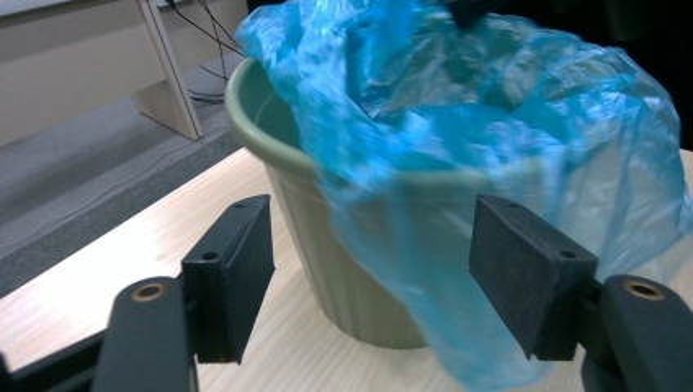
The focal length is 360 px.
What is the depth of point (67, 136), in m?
1.79
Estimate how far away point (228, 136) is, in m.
1.71
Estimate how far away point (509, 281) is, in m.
0.08
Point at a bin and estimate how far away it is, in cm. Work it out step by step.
Position in the image: (327, 286)
Opposite edges: (229, 81), (386, 347)
Span in the image = √((386 − 229)² + (347 − 81)²) = 309 px
True span ≈ 23.0 cm
Depth = focal length × true span / span in the image = 360 × 23.0 / 309 = 26.8 cm
